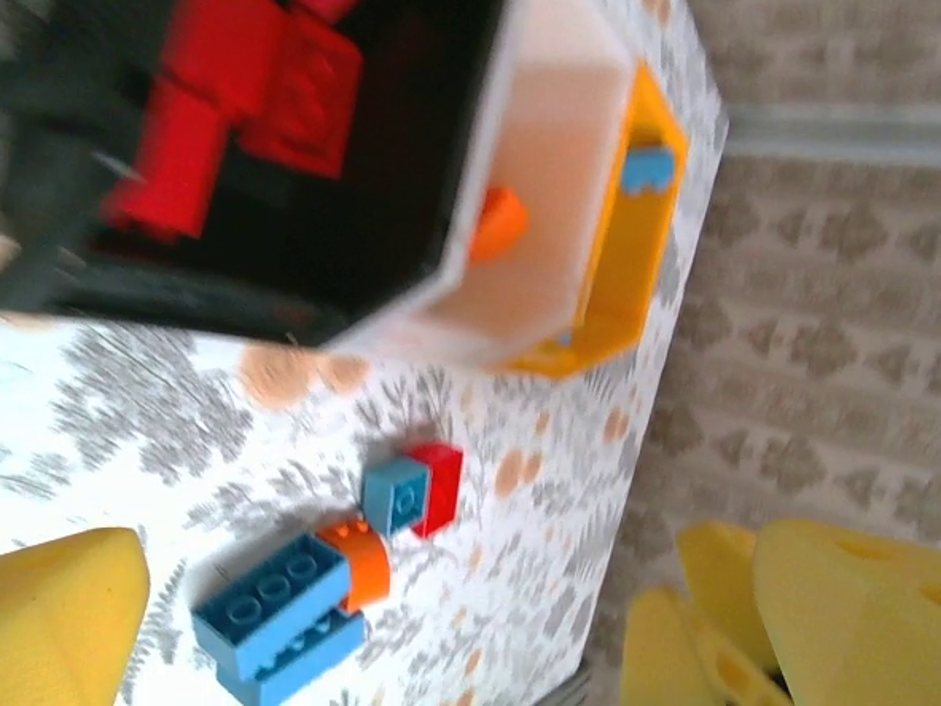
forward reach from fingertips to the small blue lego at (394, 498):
19 cm
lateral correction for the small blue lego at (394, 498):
Left
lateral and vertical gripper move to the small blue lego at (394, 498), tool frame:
Left by 3 cm / down by 16 cm
